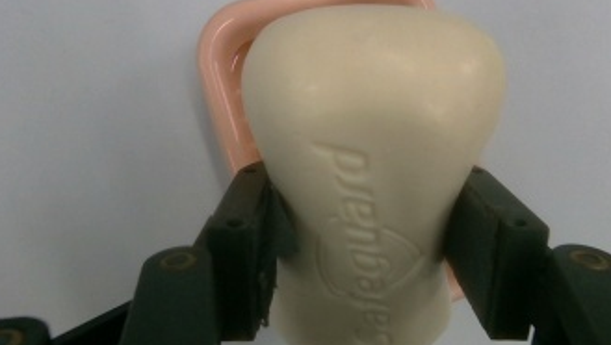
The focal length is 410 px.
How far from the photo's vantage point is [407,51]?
0.07m

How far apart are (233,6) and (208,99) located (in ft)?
0.11

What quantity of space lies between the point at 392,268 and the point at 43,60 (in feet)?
0.50

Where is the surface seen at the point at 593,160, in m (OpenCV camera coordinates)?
(0.142, -0.006, 0.192)

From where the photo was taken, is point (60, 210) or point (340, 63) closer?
point (340, 63)

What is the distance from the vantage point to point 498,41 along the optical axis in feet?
0.59

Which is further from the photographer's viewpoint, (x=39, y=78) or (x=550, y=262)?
(x=39, y=78)

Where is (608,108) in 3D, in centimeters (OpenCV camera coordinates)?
(14.9, -3.2, 19.0)

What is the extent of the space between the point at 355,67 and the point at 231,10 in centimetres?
8.3

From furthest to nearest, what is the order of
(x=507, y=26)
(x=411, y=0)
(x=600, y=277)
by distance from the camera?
(x=507, y=26), (x=411, y=0), (x=600, y=277)

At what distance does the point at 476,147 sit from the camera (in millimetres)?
81

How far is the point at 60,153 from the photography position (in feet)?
0.53

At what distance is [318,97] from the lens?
7.5 cm

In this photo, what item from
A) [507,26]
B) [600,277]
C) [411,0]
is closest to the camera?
[600,277]

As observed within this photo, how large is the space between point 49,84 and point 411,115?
148 mm

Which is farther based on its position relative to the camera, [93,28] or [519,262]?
[93,28]

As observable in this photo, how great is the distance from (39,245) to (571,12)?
0.26 meters

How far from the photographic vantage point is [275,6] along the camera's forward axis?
0.470 feet

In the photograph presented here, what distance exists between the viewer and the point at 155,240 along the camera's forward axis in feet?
0.56

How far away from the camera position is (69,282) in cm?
16.7

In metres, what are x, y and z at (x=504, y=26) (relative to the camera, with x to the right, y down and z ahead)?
(0.092, -0.067, 0.180)

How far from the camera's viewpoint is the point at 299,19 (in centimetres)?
8.1
